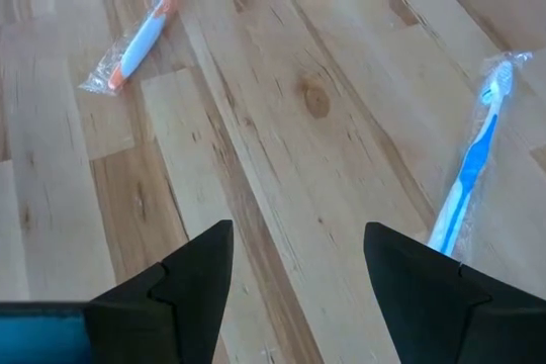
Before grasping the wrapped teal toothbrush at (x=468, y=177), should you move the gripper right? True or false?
true
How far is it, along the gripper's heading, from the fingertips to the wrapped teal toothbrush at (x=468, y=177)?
91 millimetres
